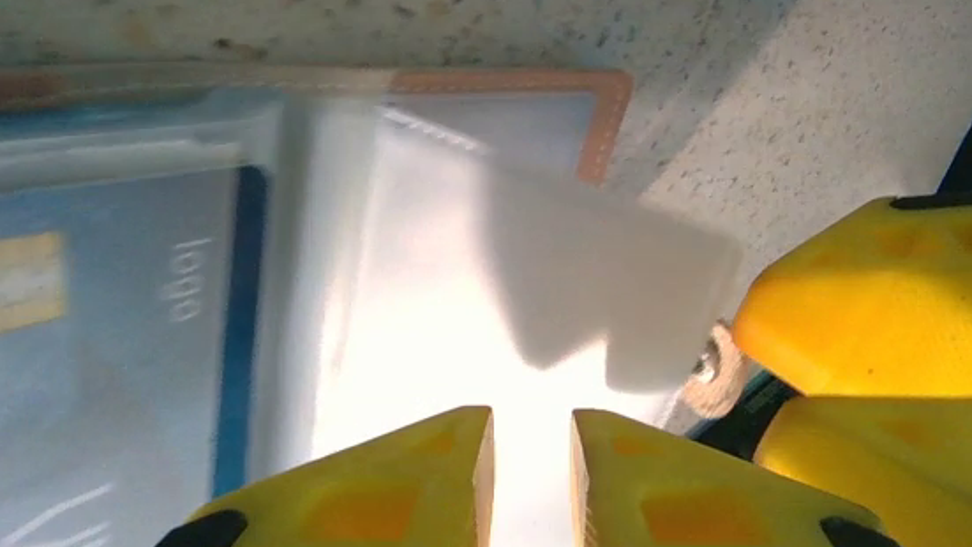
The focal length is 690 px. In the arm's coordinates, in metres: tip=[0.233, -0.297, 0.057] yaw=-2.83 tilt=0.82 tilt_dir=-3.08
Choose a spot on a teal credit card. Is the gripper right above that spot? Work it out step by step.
Teal credit card: pixel (104, 320)
Where the gripper would land: (380, 313)
Offset right in the picture ≈ -0.034 m
Offset up in the picture ≈ 0.028 m
Picture right, in the arm's axes = (cos(yaw), sin(yaw)) = (cos(-2.83), sin(-2.83)) = (-0.952, -0.307)
Picture up, in the arm's axes = (-sin(yaw), cos(yaw)) = (0.307, -0.952)
Move = offset right × picture right + offset up × picture up = -0.034 × (-0.952, -0.307) + 0.028 × (0.307, -0.952) = (0.041, -0.016) m
Target = tip + move = (0.233, -0.297) + (0.041, -0.016) = (0.274, -0.313) m
Distance to move = √(0.041² + (-0.016)²) = 0.044 m
Lined up (within 0.02 m)? 0.044 ≥ 0.02, so no
